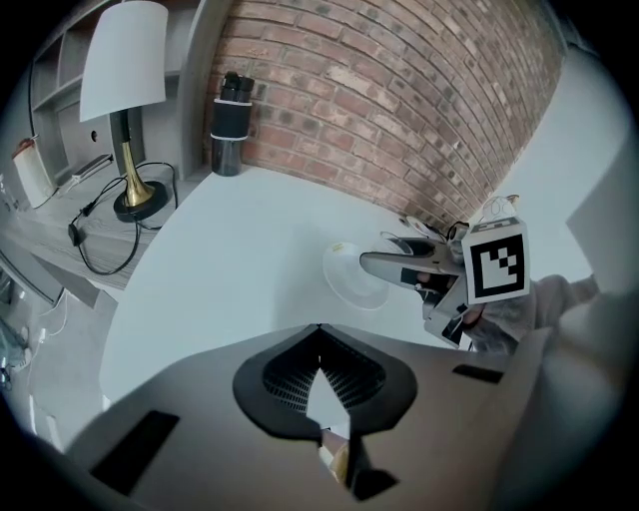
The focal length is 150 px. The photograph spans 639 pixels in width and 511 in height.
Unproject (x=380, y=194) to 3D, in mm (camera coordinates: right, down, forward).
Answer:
(255, -243, 565)

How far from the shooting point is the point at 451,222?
0.71 meters

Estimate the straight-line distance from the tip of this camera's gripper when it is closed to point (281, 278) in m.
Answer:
0.14

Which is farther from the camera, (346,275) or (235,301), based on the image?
(346,275)

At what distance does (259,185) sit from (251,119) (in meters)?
0.21

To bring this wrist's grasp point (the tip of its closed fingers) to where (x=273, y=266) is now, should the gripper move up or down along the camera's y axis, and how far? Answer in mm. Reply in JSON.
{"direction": "up", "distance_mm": 32}

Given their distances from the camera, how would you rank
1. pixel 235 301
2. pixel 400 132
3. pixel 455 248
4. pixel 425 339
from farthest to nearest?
pixel 400 132, pixel 425 339, pixel 235 301, pixel 455 248

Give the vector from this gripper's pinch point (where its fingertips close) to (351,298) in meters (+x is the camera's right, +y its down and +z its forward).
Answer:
(0.049, 0.023, 0.136)

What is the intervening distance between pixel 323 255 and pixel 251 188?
0.26 meters

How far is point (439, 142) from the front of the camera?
0.39 meters

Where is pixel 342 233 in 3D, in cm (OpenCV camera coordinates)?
(6.2, -5.2, 37.1)

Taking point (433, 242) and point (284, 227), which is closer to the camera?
point (433, 242)

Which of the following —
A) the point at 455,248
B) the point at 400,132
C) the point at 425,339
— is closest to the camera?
the point at 455,248

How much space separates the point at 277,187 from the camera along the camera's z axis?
399 millimetres

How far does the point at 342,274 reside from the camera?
275mm

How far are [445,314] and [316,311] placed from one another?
168mm

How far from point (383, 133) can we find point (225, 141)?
0.46 meters

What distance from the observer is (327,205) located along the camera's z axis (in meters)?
0.44

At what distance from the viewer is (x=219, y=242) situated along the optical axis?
225mm

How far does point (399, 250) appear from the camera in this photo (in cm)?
20.8

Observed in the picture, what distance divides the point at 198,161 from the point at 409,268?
1.943 ft

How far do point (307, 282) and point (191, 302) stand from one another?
0.555 feet

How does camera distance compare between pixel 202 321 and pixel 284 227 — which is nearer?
pixel 202 321

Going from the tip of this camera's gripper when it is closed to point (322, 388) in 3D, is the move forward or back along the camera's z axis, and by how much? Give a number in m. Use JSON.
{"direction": "forward", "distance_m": 0.041}

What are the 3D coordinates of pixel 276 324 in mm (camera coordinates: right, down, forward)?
(-55, 93, 184)

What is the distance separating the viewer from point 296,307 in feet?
0.69

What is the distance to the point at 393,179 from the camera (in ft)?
1.69
